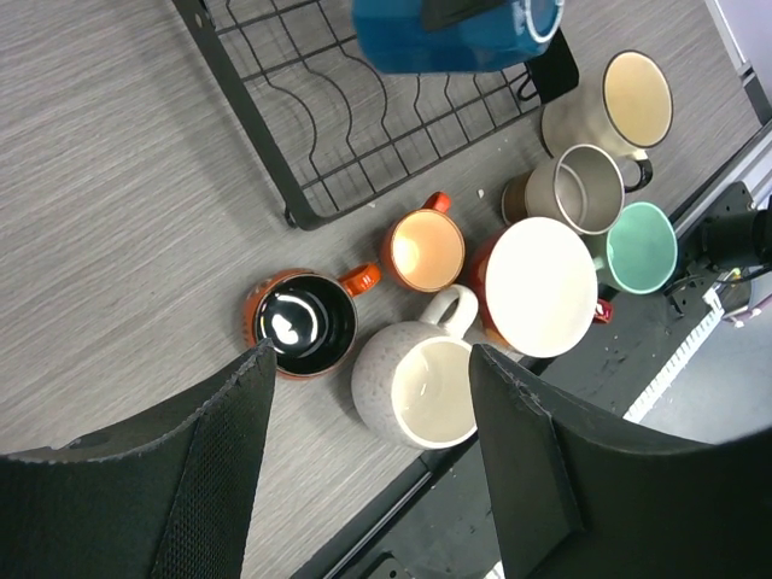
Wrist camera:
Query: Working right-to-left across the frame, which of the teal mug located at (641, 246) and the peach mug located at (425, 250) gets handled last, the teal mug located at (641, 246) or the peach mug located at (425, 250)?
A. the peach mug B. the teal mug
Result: A.
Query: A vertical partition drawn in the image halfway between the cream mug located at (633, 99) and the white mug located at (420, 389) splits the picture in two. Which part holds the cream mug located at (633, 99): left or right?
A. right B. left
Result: A.
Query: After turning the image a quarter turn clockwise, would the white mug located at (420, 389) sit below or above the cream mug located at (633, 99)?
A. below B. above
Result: B.
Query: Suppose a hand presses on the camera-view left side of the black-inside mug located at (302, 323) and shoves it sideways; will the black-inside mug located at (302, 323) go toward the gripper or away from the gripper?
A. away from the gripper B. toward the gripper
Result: B.
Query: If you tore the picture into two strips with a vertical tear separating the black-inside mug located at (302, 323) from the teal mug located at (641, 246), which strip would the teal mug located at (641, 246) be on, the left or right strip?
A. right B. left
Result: A.
